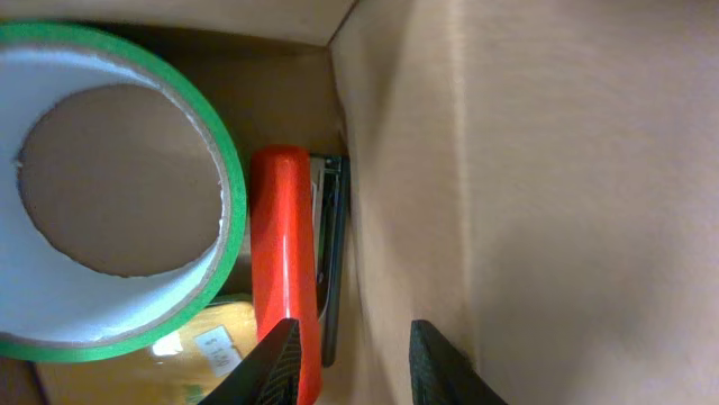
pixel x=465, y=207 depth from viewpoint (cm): 6.8
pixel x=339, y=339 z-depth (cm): 17.3
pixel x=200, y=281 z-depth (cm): 10.6
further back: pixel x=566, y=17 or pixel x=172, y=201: pixel x=172, y=201
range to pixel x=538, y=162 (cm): 6.8
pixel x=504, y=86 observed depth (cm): 6.4
